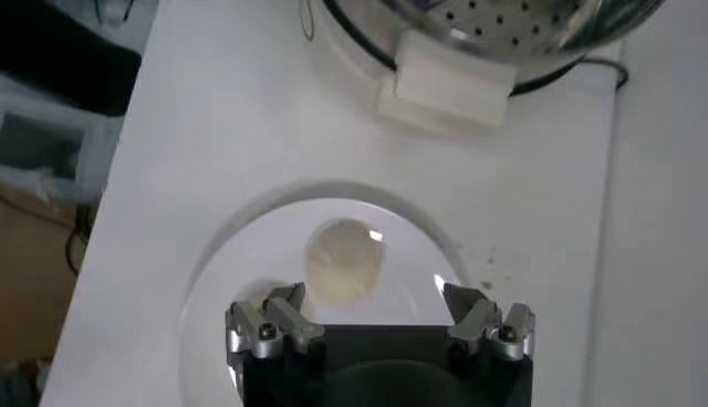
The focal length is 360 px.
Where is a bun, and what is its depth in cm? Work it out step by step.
Pixel: (344, 259)
Edge pixels: (344, 219), (344, 302)
Span in pixels = 302 - 219 = 83 px
True span: about 9.0 cm
Distance = focal length * true span / span in pixels = 360 * 9.0 / 83 = 39.0 cm
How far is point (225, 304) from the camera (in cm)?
36.9
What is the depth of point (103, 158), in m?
0.845
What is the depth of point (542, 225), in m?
0.443
